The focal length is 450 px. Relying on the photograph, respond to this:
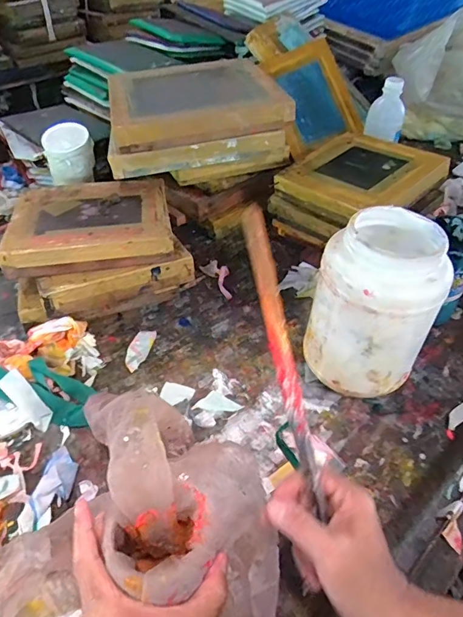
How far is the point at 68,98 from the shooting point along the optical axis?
3.814ft

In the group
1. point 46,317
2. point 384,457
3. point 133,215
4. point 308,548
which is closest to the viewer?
point 308,548

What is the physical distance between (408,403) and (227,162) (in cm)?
51.7

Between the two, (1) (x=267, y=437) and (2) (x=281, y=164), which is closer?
(1) (x=267, y=437)

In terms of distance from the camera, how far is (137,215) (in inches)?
29.57

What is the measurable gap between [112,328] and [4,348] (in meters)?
0.16

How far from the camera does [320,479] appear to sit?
39.9 centimetres

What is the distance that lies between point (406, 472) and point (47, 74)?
1.63m

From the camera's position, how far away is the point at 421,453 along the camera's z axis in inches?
23.88

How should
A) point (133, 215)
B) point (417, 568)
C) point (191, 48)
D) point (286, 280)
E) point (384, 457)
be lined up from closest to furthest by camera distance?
point (417, 568) < point (384, 457) < point (133, 215) < point (286, 280) < point (191, 48)

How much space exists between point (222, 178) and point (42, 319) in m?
0.44

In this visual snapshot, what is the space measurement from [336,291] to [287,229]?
0.34 metres

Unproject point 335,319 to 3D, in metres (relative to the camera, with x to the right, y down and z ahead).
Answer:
(0.133, 0.014, 0.573)

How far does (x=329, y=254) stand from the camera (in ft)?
1.88

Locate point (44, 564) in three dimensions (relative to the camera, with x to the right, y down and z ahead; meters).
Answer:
(-0.203, 0.277, 0.486)

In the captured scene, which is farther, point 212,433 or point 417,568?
point 212,433

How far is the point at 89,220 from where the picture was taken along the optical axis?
73.8cm

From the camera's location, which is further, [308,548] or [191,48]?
[191,48]

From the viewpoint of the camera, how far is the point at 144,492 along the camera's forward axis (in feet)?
1.29

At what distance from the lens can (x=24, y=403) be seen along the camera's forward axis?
632 millimetres

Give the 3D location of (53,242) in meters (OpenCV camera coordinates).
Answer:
(-0.271, -0.101, 0.683)

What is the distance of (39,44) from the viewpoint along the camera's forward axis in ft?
4.83

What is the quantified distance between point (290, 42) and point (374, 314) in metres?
0.93
